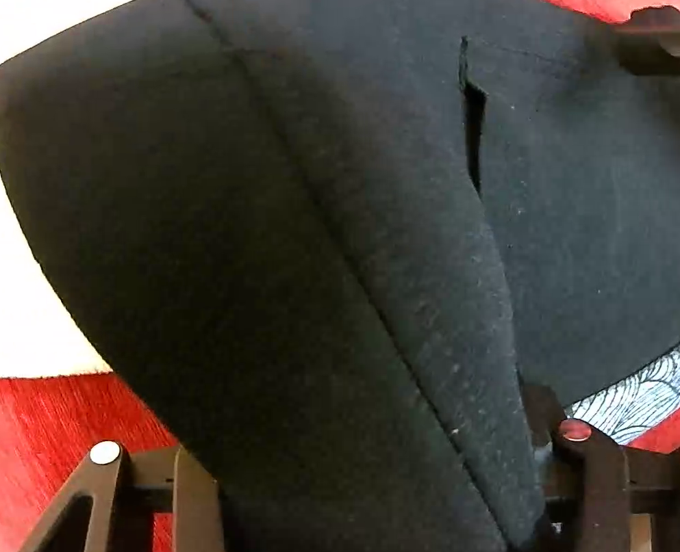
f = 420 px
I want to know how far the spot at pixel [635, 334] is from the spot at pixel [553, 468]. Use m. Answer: It comes to 0.112 meters.
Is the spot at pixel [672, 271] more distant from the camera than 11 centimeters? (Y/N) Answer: Y
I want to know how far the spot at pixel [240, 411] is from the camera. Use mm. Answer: The camera is 64 millimeters from the spot at pixel [240, 411].
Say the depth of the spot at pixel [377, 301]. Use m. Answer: Close to 0.064 meters.
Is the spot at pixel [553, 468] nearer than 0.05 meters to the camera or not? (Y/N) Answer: N
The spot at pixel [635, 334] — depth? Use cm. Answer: About 14.1 centimeters.
